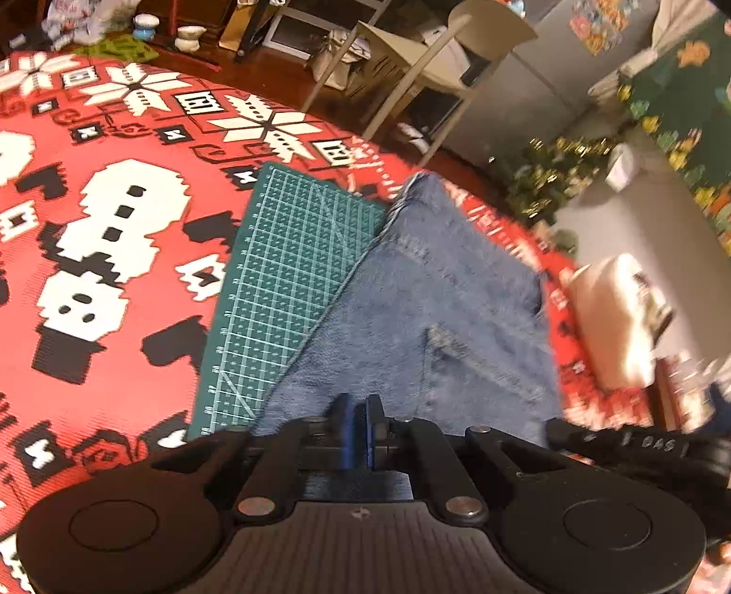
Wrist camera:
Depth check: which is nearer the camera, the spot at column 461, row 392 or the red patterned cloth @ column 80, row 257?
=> The red patterned cloth @ column 80, row 257 is in front.
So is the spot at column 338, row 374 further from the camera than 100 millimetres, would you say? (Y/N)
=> Y
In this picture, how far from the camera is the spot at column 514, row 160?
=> Roughly 1523 millimetres from the viewpoint.
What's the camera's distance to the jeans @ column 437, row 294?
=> That's 214 millimetres.
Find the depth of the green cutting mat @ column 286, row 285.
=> Close to 201 millimetres.
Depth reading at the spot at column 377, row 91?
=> Approximately 1370 millimetres.
